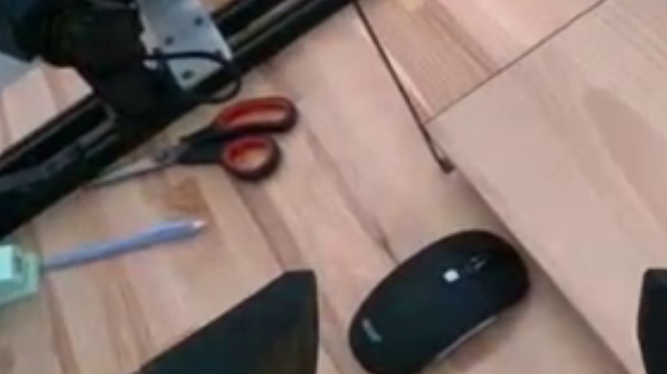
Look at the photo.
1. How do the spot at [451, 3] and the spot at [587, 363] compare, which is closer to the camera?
Should be the spot at [587, 363].
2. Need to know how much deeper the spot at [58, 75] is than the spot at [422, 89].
It's 0.183 meters farther away.
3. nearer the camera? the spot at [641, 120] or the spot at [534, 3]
It's the spot at [641, 120].
